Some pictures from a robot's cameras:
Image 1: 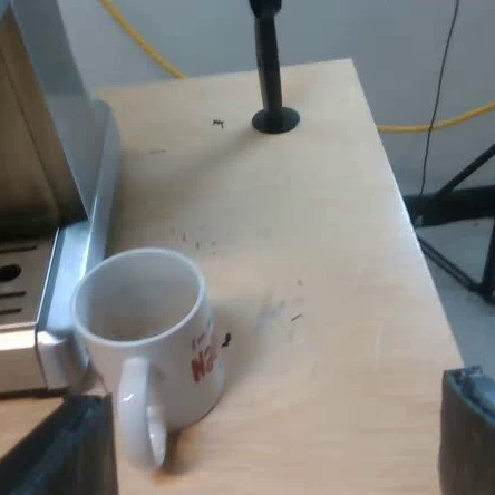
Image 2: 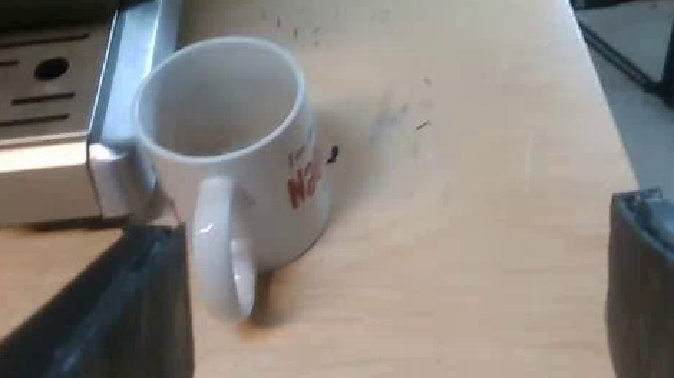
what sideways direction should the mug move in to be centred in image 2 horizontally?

right

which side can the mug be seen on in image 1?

left

